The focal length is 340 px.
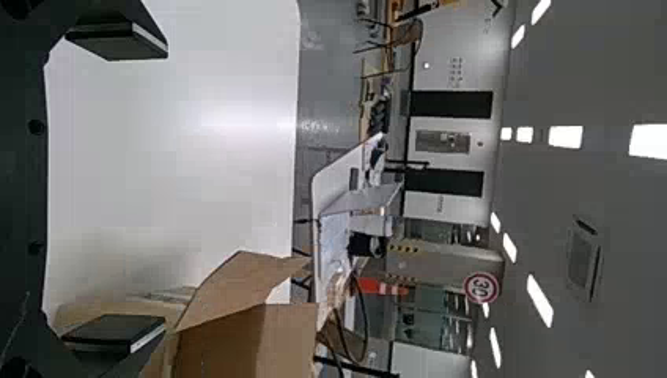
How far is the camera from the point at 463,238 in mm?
9813

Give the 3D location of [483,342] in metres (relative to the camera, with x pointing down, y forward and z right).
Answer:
(4.092, 8.930, 3.958)

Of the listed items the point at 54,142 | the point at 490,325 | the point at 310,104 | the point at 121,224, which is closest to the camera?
the point at 54,142

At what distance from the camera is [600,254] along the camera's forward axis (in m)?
3.41

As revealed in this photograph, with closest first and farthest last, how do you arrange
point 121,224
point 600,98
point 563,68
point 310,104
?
point 121,224, point 310,104, point 600,98, point 563,68

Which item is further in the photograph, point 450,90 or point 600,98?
point 450,90

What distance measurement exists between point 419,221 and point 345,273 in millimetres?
9040

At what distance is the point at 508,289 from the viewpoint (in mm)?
6984

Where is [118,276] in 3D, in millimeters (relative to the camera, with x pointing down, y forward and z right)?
(85, 325, -207)

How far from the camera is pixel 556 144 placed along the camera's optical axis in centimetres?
501.6

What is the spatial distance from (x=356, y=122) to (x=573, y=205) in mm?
2898

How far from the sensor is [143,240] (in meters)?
0.35

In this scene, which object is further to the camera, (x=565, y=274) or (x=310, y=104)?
(x=565, y=274)

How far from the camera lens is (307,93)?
9.770 feet

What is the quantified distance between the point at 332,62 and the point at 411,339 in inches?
357.08

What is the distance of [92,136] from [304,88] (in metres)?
2.73

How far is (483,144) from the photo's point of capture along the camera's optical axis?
31.262ft

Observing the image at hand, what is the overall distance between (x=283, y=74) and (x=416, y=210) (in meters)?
9.91

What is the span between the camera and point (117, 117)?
0.31m

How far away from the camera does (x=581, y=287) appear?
3.72 meters

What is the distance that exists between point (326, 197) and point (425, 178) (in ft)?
30.28

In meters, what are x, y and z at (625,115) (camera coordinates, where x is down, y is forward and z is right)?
(-0.692, 3.234, 2.796)

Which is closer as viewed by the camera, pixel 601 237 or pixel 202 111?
pixel 202 111
